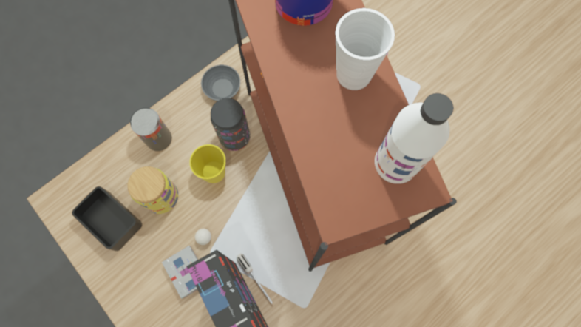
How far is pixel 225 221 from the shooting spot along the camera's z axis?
42.71 inches

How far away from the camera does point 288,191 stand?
1.09 m

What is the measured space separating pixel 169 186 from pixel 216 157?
0.454 ft

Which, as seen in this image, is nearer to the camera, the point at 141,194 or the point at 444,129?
the point at 444,129

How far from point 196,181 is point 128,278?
0.27m

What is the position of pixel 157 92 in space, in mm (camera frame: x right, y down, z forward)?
(-583, -308, 2014)

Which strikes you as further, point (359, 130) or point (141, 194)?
point (141, 194)

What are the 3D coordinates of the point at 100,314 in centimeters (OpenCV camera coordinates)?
(-72.1, 57.2, 175.1)

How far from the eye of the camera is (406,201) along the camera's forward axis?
2.061ft

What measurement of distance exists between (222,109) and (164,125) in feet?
0.54

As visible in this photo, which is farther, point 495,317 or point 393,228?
point 495,317

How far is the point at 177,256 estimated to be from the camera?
40.78 inches

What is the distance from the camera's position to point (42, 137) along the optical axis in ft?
6.42

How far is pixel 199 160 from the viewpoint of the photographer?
1.08 meters

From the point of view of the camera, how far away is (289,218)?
108.6 cm

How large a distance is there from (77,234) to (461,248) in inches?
35.02

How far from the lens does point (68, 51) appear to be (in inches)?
81.62
